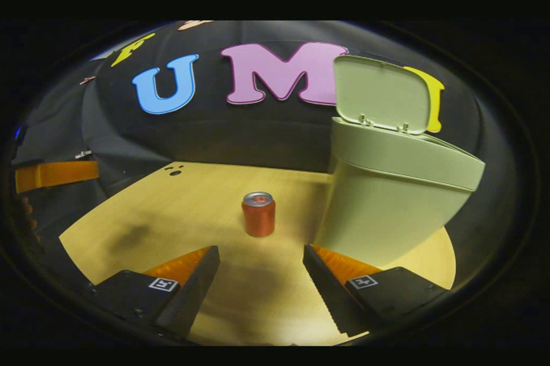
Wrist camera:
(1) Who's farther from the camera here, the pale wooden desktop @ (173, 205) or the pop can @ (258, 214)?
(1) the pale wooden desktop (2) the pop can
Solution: 1
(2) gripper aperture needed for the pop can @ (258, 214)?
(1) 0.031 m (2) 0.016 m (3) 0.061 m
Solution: 3
